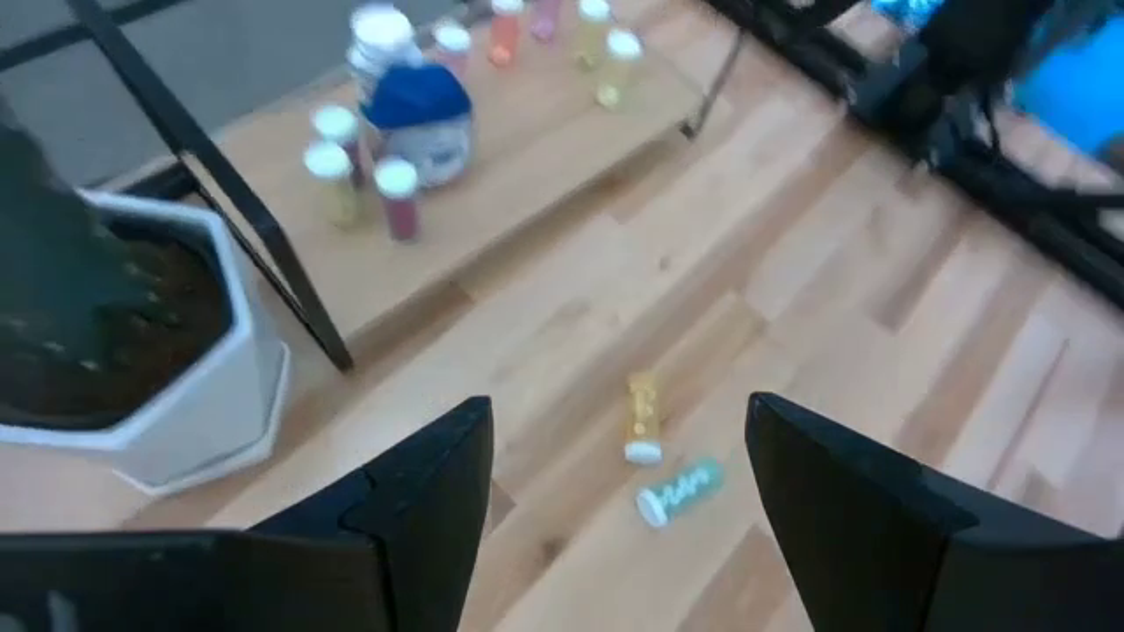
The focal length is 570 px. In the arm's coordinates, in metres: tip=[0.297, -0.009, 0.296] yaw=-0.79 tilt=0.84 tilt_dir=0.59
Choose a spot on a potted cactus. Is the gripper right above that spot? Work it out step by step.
Potted cactus: at (146, 353)
Spot straight below the gripper: (489, 554)
Gap right in the image ≈ -0.182 m
Gap up in the image ≈ 0.078 m
Image right, in the arm's axes = (cos(yaw), sin(yaw)) = (cos(-0.79), sin(-0.79)) = (0.704, -0.710)
Image up, in the arm's axes = (-sin(yaw), cos(yaw)) = (0.710, 0.704)
Move = gap right · image right + gap up · image up = -0.182 · (0.704, -0.710) + 0.078 · (0.710, 0.704) = (-0.073, 0.184) m
Target = tip + move = (0.297, -0.009) + (-0.073, 0.184) = (0.224, 0.175) m
Distance to move = √((-0.073)² + 0.184²) = 0.198 m
Lined up (within 0.02 m)? 0.198 ≥ 0.02, so no
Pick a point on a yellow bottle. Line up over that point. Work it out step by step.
Yellow bottle: at (622, 43)
Spot straight below the gripper: (489, 554)
Gap right in the image ≈ 0.073 m
Gap up in the image ≈ 0.378 m
Image right, in the arm's axes = (cos(yaw), sin(yaw)) = (cos(-0.79), sin(-0.79)) = (0.704, -0.710)
Image up, in the arm's axes = (-sin(yaw), cos(yaw)) = (0.710, 0.704)
Move = gap right · image right + gap up · image up = 0.073 · (0.704, -0.710) + 0.378 · (0.710, 0.704) = (0.320, 0.214) m
Target = tip + move = (0.297, -0.009) + (0.320, 0.214) = (0.617, 0.205) m
Distance to move = √(0.320² + 0.214²) = 0.385 m
Lined up before moving (within 0.02 m)? 0.385 ≥ 0.02, so no
